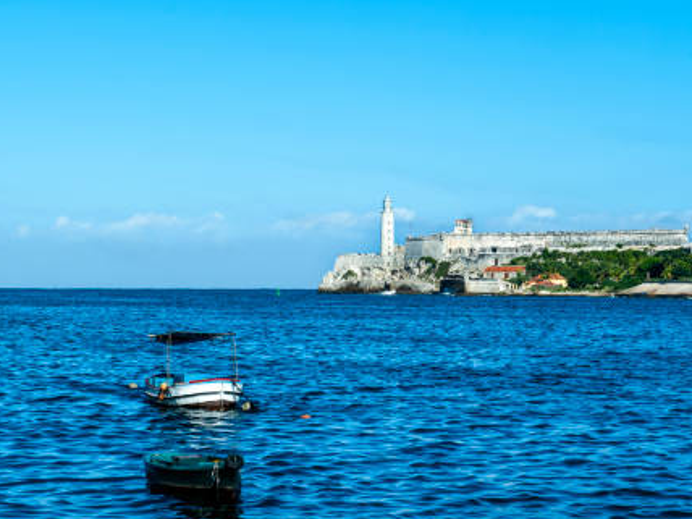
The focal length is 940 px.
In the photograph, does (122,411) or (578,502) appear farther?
(122,411)

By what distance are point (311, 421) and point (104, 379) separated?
19519 millimetres

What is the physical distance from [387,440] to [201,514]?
10090mm

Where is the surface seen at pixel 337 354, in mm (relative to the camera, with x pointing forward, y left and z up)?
(65964, 617, -6680)

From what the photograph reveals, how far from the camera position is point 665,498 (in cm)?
2176

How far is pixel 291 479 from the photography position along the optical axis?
24.0m

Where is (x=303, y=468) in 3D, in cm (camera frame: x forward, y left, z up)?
(2544, 115, -562)

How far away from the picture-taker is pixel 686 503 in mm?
21331

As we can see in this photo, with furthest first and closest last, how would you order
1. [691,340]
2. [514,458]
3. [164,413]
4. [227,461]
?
[691,340] > [164,413] > [514,458] > [227,461]

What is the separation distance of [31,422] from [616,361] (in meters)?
38.5

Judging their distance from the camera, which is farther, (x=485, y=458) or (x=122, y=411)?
(x=122, y=411)

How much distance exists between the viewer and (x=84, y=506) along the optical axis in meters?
21.1

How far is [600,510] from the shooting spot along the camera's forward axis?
68.1 ft

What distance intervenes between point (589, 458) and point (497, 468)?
3126mm

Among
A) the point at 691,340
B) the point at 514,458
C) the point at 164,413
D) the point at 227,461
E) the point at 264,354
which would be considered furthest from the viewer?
the point at 691,340

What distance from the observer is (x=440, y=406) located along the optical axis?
37.8 meters

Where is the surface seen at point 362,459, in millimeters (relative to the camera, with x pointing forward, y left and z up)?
(26539, -480, -5642)

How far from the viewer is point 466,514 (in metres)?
20.4

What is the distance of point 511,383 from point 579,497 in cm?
2445

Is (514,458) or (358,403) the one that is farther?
(358,403)

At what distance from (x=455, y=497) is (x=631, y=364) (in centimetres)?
3833

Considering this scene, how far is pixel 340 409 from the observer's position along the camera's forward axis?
37.0 m

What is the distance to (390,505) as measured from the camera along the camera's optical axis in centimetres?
2126
